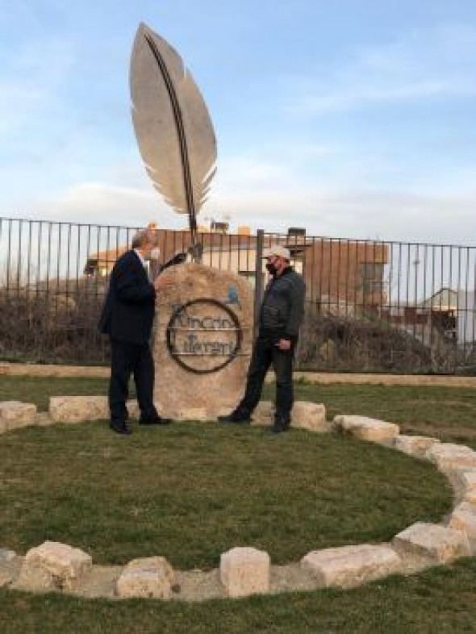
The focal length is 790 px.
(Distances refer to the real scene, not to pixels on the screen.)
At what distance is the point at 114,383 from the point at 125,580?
3571 millimetres

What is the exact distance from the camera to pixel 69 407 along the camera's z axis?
7320mm

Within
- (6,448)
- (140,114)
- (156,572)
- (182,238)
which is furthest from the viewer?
(182,238)

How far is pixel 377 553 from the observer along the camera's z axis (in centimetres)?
398

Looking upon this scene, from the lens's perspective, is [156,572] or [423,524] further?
[423,524]

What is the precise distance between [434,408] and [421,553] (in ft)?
19.2

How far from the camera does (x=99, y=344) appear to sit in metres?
12.9

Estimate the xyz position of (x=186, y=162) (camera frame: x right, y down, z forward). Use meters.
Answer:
(-0.58, -1.74, 8.87)

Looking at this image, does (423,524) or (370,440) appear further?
(370,440)

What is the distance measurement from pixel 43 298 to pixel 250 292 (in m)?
5.78

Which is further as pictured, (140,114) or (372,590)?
(140,114)

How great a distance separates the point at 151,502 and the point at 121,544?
0.72m

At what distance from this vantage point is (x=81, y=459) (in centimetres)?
584

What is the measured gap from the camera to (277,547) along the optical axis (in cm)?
423

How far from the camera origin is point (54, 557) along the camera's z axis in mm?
3705

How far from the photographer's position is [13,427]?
23.0ft

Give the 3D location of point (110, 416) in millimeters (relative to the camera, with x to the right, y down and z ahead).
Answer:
(-1135, 890, 7027)

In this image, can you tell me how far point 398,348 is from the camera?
1382cm

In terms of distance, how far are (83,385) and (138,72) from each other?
172 inches

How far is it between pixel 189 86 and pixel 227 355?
124 inches

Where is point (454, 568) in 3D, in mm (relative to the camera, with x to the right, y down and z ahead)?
(1114, 1293, 4047)

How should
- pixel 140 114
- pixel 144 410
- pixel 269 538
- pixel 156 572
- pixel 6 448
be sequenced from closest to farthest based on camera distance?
pixel 156 572 < pixel 269 538 < pixel 6 448 < pixel 144 410 < pixel 140 114

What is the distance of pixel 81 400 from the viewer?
7.43 m
